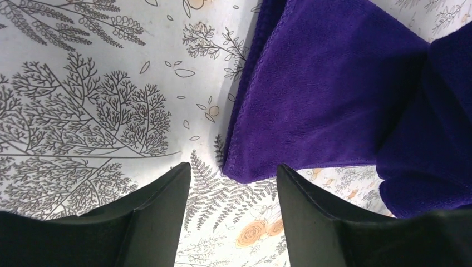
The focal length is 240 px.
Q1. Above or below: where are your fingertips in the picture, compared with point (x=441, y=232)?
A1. above

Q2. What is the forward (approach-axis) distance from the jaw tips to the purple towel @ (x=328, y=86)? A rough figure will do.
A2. 7 centimetres

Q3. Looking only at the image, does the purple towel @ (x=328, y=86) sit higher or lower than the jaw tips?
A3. higher

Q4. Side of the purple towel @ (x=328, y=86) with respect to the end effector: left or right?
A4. right

